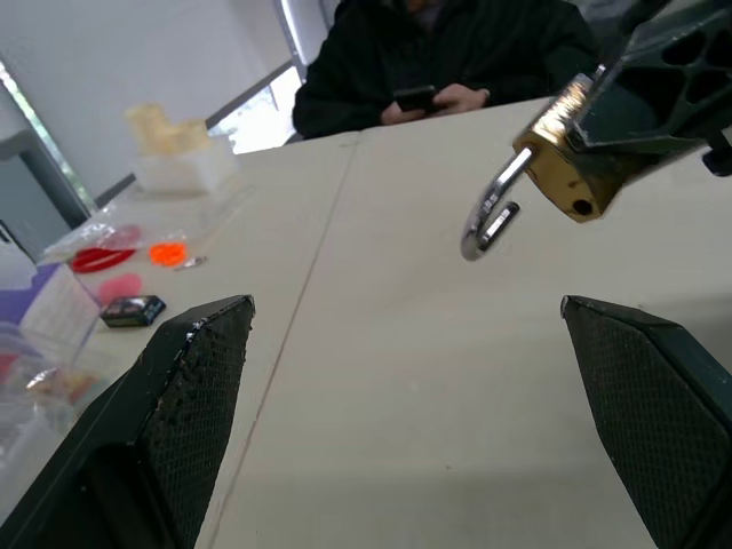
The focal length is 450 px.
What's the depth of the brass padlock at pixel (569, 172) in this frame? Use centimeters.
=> 9.8 cm
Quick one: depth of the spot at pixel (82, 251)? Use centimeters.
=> 50.8 cm
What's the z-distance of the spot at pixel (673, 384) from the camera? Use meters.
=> 0.065 m
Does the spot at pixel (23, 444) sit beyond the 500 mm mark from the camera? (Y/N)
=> N
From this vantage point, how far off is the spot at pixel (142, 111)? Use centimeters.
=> 59.0 cm
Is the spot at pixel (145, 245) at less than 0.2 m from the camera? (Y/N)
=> N
